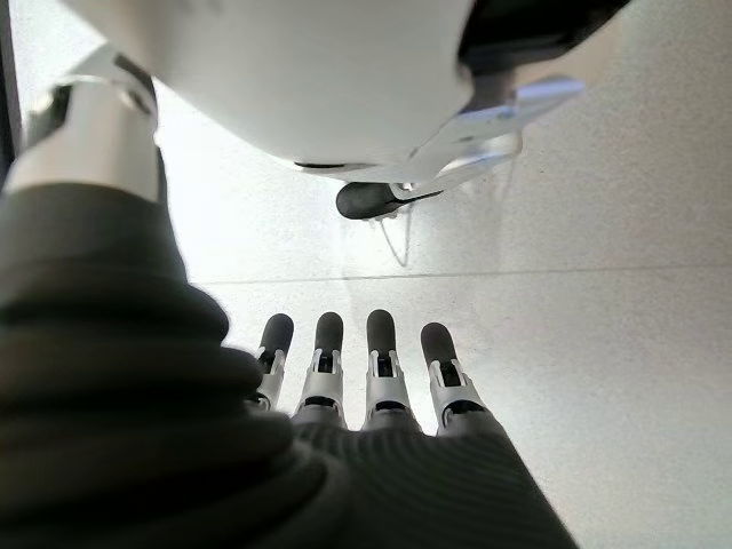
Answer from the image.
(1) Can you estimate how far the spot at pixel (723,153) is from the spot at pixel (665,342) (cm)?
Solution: 28.1
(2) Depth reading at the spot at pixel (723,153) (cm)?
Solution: 50.7
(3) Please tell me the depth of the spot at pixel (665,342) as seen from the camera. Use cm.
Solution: 56.3
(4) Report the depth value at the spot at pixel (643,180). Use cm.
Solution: 52.5
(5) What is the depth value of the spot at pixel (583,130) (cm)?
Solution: 51.7
